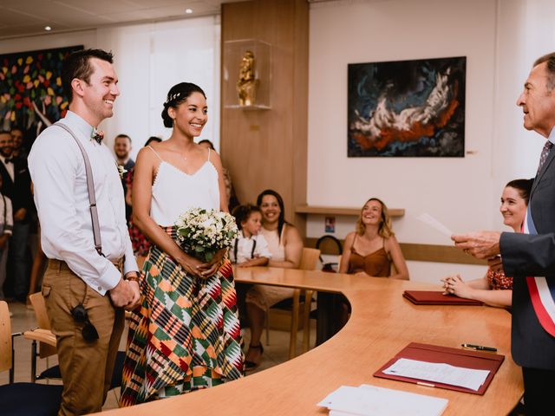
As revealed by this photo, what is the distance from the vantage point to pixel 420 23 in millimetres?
6297

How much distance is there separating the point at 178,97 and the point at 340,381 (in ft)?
5.51

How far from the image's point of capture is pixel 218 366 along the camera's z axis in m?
2.93

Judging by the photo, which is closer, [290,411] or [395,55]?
[290,411]

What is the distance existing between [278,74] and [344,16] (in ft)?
3.08

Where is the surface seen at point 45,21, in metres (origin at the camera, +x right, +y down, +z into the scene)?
(-2.94, -2.37, 7.79)

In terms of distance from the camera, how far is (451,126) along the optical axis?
618 centimetres

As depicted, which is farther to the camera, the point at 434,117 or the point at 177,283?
the point at 434,117

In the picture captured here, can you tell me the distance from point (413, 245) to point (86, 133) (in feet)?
15.1

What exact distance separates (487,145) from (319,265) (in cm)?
217

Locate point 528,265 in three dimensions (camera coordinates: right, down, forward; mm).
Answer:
(733, 168, 1794)

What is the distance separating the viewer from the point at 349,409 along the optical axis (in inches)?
65.3

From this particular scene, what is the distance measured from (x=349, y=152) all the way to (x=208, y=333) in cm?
410

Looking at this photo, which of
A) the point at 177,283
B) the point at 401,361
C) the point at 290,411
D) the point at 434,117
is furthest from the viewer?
the point at 434,117

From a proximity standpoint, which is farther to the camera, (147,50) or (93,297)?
(147,50)

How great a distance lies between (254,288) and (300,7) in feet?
10.4

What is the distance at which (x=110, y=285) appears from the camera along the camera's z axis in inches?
92.9

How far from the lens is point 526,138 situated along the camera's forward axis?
5758 mm

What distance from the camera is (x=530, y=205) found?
1874mm

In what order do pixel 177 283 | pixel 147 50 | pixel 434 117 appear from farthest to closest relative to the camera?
pixel 147 50, pixel 434 117, pixel 177 283

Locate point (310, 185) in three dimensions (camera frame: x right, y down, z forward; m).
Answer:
(0.38, -0.26, 6.92)

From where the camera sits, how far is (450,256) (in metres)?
6.25

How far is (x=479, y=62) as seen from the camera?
606 centimetres
